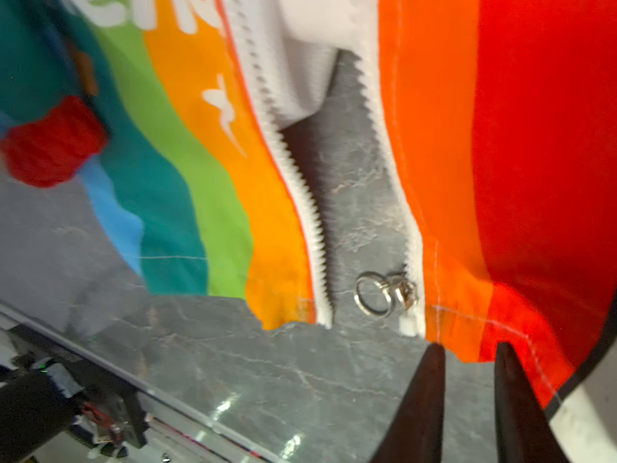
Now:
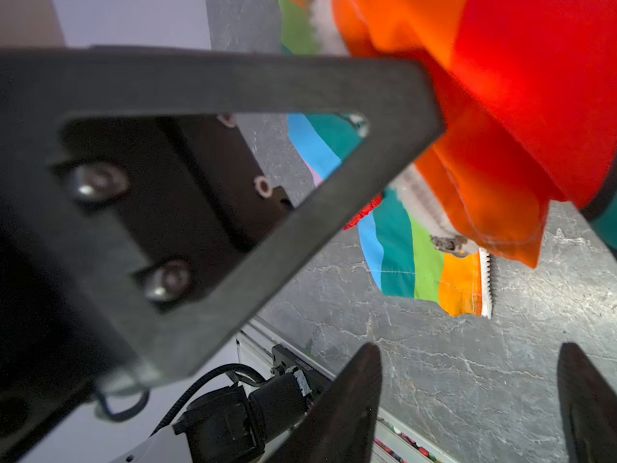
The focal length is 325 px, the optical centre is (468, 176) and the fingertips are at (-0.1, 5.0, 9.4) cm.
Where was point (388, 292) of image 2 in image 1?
[158, 287]
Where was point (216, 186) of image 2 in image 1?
out of view
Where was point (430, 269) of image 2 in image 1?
[230, 255]
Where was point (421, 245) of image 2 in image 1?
[212, 218]
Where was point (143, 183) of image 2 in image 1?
out of view
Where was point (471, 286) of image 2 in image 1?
[296, 289]
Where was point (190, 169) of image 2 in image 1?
out of view
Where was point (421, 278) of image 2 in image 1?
[217, 267]
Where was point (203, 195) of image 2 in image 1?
out of view
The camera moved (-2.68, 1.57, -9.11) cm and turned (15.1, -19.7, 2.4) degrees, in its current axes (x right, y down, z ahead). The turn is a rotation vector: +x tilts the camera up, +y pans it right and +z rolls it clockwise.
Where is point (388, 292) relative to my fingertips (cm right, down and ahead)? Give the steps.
Match in image 1: (158, 287)
Lens distortion: small
Corrected for the turn = (158, 287) rotated by (-15.1, 19.7, -2.4) degrees = (307, 365)
Shift in x = 307 - 388 = -81 px
Pixels from centre = 307 - 468 = -161 px
Depth = (focal length · move right - pixels from centre · move ahead) / shift = (325 · (-2.68) - (-161) · (-9.11)) / (-81) = (-871 - 1466.71) / (-81) = -2337.71 / (-81) = 28.9 cm
Right of the camera ≈ -7.1 cm
Down from the camera ≈ 9.7 cm
Offset = (right, down, depth) - fingertips = (-7.1, 9.7, 28.9) - (-0.1, 5.0, 9.4) = (-7.0, 4.7, 19.5) cm
Between the fingers? no
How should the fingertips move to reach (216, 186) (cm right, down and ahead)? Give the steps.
Match in image 1: out of view, so can't triangulate
Depth ≈ 8.0 cm
Right of the camera = (x - centre x) · depth / focal length = (216 - 468) · 8.0 / 325 = -6.2 cm
Down from the camera = (y - centre y) · depth / focal length = (186 - 176) · 8.0 / 325 = 0.2 cm
Offset = (right, down, depth) - fingertips = (-6.2, 0.2, 8.0) - (-0.1, 5.0, 9.4) = (-6.1, -4.8, -1.4) cm
Between the fingers? no
